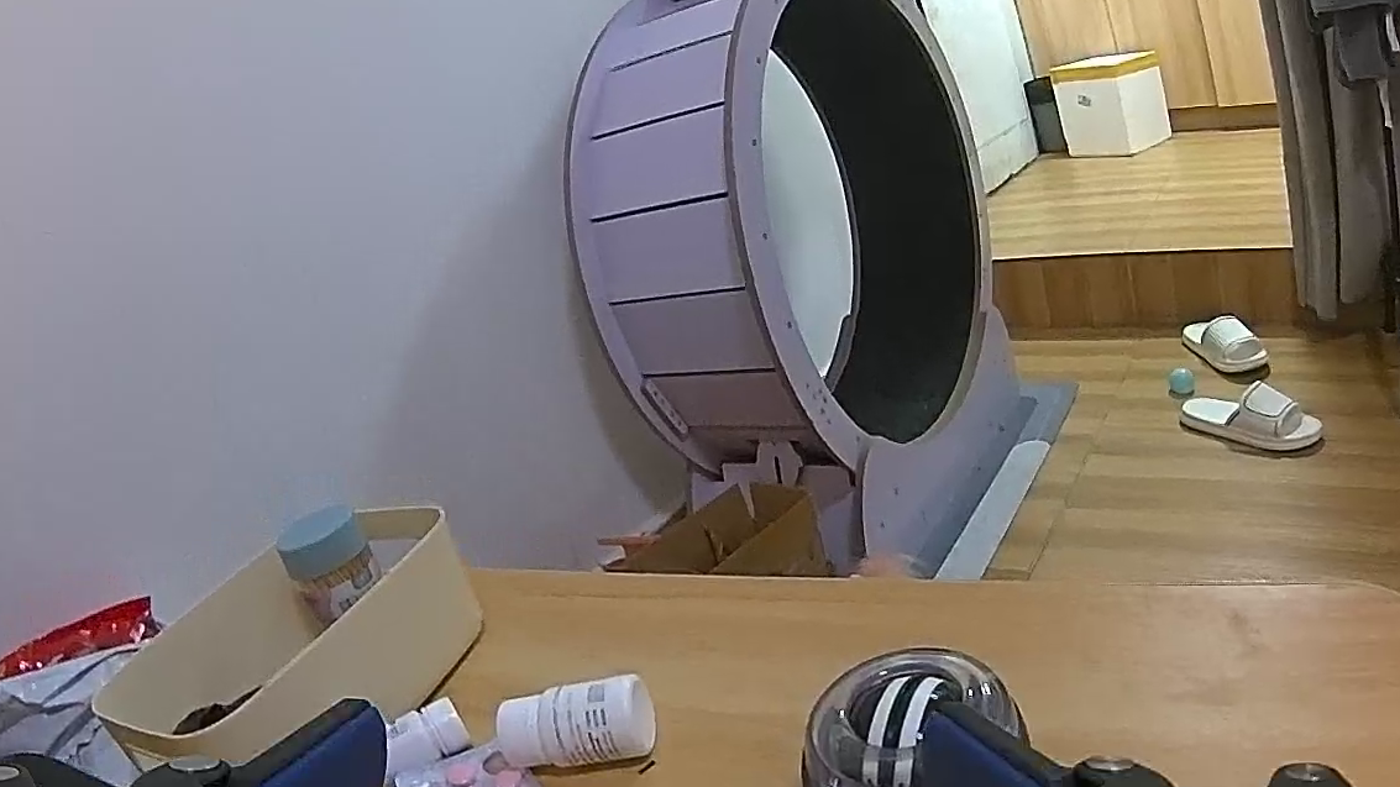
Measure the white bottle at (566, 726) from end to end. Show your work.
True size ≈ 6.5 cm
Endpoints: (496, 738), (653, 712)
Size in the image = √((653 - 496)² + (738 - 712)²) = 159 px
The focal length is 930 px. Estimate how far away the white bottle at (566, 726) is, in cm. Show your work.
Distance from the camera = focal length · true size / size in the image = 930 · 6.5 / 159 = 38.0 cm
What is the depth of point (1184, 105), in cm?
264.7
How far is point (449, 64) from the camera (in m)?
1.151
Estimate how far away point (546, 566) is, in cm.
135.1
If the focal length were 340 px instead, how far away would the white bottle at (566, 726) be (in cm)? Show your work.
Distance from the camera = focal length · true size / size in the image = 340 · 6.5 / 159 = 13.9 cm
